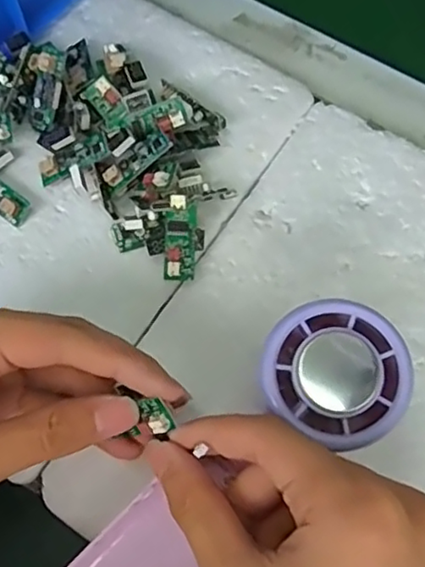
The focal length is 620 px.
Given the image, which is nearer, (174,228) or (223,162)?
(174,228)

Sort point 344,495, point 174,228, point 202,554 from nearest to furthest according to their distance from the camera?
point 344,495 < point 202,554 < point 174,228

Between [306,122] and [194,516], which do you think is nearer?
[194,516]

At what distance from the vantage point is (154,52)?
1.144ft

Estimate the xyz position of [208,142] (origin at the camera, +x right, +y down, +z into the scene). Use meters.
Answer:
(-0.002, -0.071, 0.316)

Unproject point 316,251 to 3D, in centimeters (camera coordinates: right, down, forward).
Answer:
(5.1, -1.6, 30.8)

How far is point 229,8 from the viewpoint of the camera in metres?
0.376

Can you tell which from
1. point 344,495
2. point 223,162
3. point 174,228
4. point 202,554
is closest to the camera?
point 344,495

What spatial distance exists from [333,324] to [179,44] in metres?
0.201

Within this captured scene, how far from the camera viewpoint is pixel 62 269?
0.988ft

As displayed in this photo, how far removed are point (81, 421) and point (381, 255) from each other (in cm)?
16.6

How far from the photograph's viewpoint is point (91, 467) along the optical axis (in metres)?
0.268

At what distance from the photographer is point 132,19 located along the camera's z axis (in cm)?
35.9

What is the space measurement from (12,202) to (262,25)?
184mm

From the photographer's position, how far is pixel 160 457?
0.763 feet

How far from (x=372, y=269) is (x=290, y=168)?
0.068m

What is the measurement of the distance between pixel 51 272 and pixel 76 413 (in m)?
0.093

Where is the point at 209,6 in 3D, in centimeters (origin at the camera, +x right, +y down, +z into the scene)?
(-0.2, -16.6, 38.0)

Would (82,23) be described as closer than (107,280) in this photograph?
No

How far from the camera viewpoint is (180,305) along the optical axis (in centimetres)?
29.9

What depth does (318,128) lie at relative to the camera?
33.5 cm

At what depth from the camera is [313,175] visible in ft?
1.063

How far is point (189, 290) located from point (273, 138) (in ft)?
0.314
